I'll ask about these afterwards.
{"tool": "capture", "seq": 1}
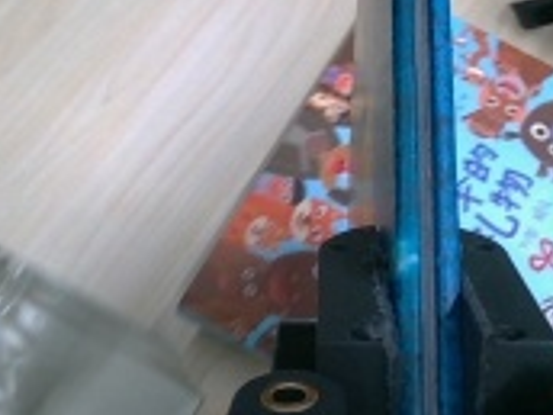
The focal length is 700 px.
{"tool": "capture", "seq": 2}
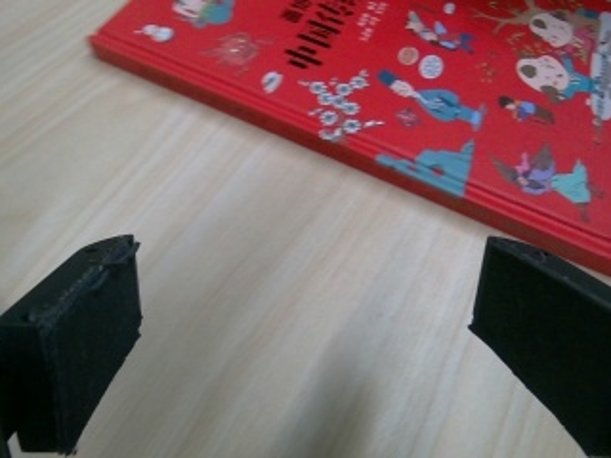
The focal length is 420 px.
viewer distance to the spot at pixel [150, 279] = 14.3 cm
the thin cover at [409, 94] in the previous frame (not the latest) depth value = 9.3 cm
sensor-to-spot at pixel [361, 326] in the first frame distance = 8.1 cm
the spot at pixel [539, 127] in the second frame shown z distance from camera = 19.1 cm
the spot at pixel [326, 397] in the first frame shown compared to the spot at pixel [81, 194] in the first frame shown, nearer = the spot at pixel [326, 397] in the first frame shown
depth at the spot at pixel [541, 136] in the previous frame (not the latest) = 44.0 cm
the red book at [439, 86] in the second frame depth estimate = 19.5 cm
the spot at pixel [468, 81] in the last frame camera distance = 19.9 cm
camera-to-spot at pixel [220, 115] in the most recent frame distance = 18.1 cm
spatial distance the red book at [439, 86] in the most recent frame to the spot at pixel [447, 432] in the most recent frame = 14.4 cm
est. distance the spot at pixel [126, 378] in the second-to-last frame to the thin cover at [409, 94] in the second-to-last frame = 35.1 cm
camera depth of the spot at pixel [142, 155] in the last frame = 16.6 cm
